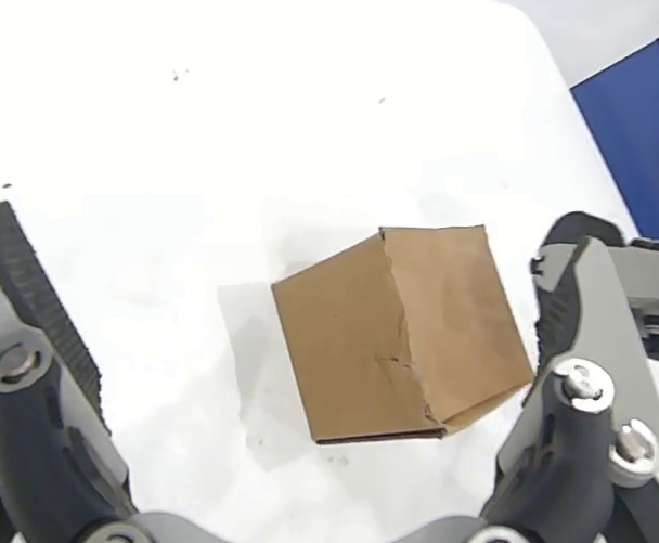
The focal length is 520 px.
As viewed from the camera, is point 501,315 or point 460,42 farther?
point 460,42

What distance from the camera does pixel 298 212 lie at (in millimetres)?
301

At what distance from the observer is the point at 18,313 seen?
8.1cm

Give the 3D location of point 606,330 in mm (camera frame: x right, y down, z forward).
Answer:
(51, 11, 99)

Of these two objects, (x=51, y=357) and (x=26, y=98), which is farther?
(x=26, y=98)

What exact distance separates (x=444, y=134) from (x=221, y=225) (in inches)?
10.09

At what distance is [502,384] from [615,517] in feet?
0.54

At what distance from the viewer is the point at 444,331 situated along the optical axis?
230 mm

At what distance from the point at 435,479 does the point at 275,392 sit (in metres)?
0.12

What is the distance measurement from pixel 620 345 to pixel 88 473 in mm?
90

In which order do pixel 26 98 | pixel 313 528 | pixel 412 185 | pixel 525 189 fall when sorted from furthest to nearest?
pixel 525 189
pixel 412 185
pixel 313 528
pixel 26 98

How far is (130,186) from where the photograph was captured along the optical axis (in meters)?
0.23

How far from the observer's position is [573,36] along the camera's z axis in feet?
10.58

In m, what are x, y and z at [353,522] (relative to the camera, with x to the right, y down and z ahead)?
(0.012, 0.122, 0.263)

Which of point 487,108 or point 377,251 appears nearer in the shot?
point 377,251

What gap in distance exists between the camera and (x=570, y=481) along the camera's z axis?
0.239 ft

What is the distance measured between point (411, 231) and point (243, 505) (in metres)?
0.14

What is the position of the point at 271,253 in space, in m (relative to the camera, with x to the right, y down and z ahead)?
(-0.031, -0.010, 0.279)

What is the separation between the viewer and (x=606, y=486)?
75mm

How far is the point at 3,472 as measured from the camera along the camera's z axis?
0.07 m

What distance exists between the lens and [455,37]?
1.712ft

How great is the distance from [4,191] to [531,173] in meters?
0.48

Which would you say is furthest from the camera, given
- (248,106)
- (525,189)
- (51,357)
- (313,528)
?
(525,189)
